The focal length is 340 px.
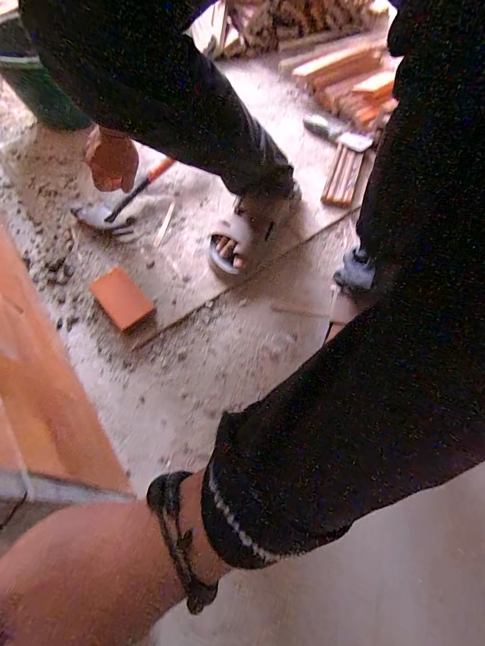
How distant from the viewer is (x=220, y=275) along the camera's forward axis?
0.575 metres

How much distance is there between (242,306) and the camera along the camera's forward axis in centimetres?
55.3

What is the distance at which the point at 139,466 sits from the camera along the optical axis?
1.444ft

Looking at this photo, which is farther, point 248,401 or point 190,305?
point 190,305

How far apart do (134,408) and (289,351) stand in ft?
0.779

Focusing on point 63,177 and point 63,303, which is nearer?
point 63,303

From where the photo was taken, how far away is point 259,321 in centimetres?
53.9

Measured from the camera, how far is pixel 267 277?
58.0cm

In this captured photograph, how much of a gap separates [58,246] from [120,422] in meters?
0.354

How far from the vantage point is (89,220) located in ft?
2.055

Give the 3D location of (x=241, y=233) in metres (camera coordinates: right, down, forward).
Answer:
(-0.003, -0.154, 0.566)

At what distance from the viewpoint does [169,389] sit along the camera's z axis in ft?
1.605

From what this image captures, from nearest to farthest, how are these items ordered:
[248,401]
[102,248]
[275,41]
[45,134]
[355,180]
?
[248,401] → [102,248] → [355,180] → [45,134] → [275,41]

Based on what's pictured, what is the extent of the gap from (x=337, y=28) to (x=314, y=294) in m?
0.959

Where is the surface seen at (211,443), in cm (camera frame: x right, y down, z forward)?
(-4.0, 15.6, 44.6)

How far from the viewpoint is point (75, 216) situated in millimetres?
631

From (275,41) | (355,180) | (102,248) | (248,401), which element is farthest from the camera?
(275,41)

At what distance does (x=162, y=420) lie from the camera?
46.9 cm

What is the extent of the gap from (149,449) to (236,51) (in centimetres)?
108.3

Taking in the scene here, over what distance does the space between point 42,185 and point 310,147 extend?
0.592 m

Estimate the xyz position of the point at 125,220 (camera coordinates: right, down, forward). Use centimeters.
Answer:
(-22.7, -19.8, 64.0)

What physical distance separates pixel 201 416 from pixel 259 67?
103.2cm

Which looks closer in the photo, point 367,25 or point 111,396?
point 111,396
